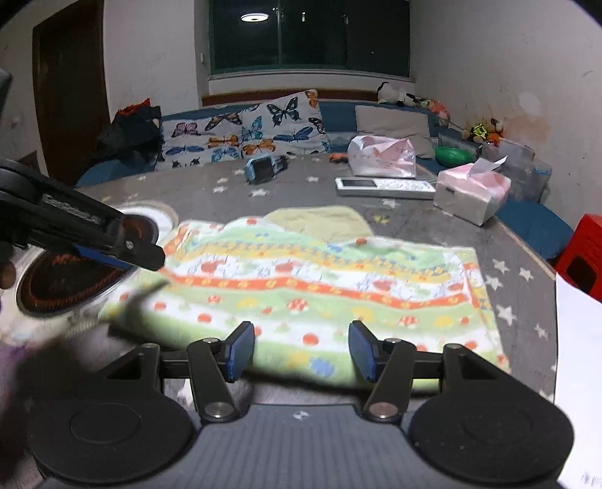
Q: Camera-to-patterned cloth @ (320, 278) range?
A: approx. 21.0 centimetres
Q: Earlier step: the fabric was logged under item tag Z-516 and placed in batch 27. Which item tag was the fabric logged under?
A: The fabric was logged under item tag Z-516.
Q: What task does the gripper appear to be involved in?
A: It seems to be handling or folding a colourful piece of fabric.
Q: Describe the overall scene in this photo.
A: A black gripper faces a grey, star-patterned table with a colourful printed cloth lying on it. Tissue packs and a white remote-like device sit further back on the table. Behind it are a blue sofa with butterfly-print pillows, a dark window and pale walls.
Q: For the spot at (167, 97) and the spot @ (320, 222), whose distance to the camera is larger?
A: the spot at (167, 97)
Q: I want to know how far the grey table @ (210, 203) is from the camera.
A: approx. 39.0 centimetres
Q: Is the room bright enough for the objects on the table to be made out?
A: Yes, the room is lit well enough that the objects on the table can be made out.
